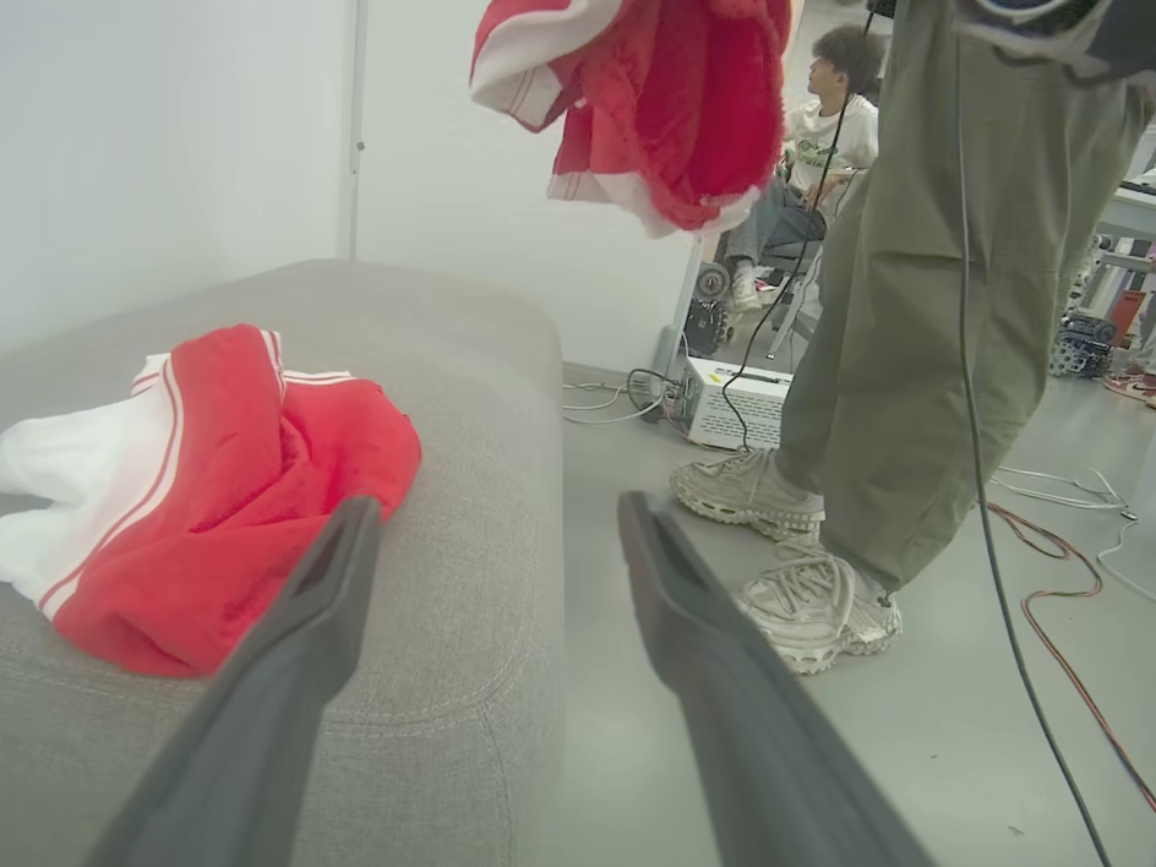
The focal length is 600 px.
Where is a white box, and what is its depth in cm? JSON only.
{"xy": [761, 387], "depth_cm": 137.5}
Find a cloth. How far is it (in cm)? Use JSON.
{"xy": [195, 475], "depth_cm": 29.8}
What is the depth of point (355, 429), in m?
0.376
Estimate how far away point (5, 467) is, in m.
0.303
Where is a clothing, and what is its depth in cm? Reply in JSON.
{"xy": [876, 430], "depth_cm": 69.2}
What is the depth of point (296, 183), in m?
1.257
